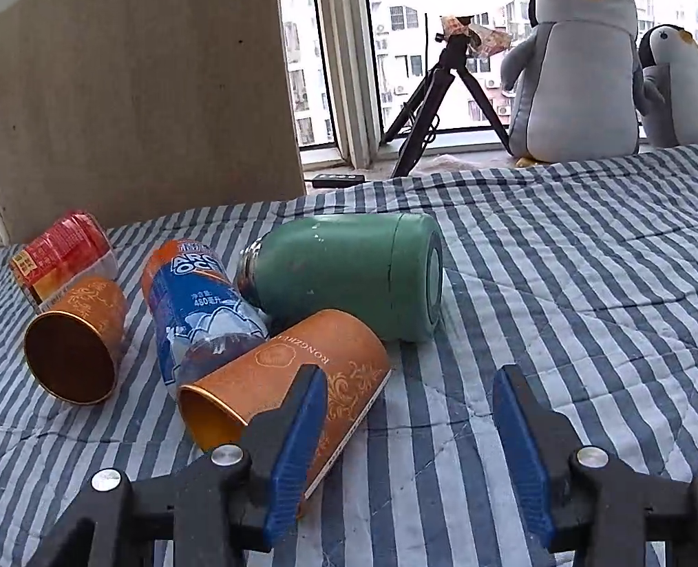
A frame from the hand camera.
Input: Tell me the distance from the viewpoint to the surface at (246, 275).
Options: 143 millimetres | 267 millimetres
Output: 267 millimetres
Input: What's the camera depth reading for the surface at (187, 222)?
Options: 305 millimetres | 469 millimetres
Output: 469 millimetres
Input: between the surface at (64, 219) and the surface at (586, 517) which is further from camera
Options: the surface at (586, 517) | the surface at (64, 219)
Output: the surface at (64, 219)
